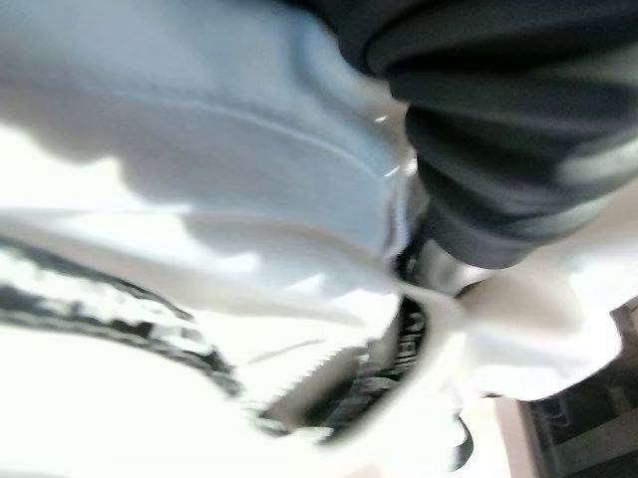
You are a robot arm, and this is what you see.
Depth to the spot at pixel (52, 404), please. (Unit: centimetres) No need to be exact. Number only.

7

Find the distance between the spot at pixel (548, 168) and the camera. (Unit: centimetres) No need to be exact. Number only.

7

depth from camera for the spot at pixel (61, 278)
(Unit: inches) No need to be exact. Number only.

3

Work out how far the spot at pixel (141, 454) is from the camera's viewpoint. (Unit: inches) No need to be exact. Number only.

4

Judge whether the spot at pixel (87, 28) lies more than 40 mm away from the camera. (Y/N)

Y

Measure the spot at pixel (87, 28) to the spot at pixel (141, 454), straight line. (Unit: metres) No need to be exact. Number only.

0.11

